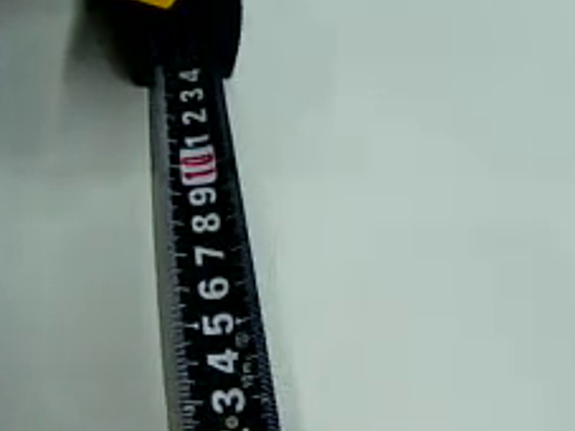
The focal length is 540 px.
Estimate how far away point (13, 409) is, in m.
0.136
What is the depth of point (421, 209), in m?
0.164
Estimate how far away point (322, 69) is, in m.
0.193
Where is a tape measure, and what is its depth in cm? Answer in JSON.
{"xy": [221, 389], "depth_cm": 12.1}
